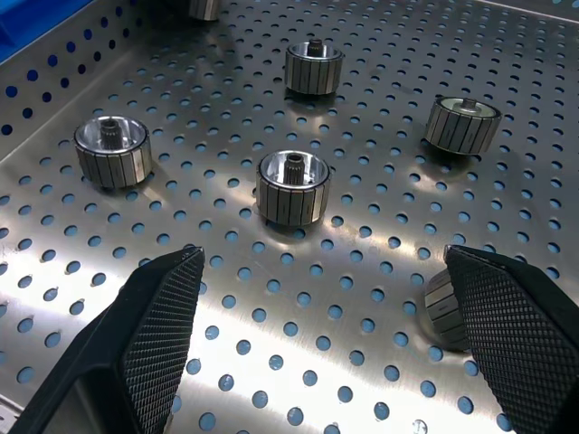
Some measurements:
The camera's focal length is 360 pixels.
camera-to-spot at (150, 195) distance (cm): 21.2
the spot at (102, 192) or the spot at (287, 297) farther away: spot at (102, 192)
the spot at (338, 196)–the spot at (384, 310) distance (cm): 7.4
